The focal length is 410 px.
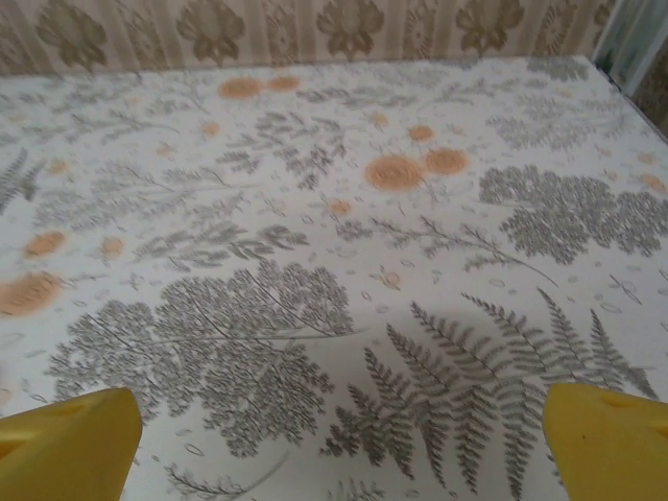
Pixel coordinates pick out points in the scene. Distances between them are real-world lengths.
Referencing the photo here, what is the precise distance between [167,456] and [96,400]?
0.113 meters

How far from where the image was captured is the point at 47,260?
249 mm

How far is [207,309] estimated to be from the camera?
0.737ft

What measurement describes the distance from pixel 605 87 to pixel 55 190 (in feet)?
1.531

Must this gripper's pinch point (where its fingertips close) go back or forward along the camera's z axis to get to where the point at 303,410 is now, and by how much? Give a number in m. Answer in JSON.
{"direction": "forward", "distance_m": 0.095}

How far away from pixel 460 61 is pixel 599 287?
10.81 inches

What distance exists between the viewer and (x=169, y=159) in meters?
0.312

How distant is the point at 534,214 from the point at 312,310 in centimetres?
16.0

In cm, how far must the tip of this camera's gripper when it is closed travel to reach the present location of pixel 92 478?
5.2

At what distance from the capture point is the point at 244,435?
182 mm

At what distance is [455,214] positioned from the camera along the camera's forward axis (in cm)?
26.8

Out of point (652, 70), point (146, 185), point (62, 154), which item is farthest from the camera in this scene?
point (652, 70)

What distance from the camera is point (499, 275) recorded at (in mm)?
235

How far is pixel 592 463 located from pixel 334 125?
11.80 inches

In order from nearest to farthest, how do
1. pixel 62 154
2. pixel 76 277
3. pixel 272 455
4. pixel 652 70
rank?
1. pixel 272 455
2. pixel 76 277
3. pixel 62 154
4. pixel 652 70

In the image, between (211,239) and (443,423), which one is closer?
(443,423)

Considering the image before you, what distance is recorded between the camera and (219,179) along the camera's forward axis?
0.295m

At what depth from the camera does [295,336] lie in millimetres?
213

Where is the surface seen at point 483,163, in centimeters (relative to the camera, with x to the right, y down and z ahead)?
(10.9, -6.4, 30.1)

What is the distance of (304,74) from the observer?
0.392 m

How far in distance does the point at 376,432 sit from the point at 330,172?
0.181m

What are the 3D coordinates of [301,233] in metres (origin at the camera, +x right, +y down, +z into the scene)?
(-0.023, -0.011, 0.259)

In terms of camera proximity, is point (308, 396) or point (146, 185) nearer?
point (308, 396)

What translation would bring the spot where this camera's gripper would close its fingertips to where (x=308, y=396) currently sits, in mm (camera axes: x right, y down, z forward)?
(-15, 33, 99)

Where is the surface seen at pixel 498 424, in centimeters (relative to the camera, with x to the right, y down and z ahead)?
(7.3, 7.8, 18.2)

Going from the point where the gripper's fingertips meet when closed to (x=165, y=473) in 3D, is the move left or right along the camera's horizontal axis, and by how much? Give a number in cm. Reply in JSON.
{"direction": "left", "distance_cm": 7.5}

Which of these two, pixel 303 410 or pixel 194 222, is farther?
pixel 194 222
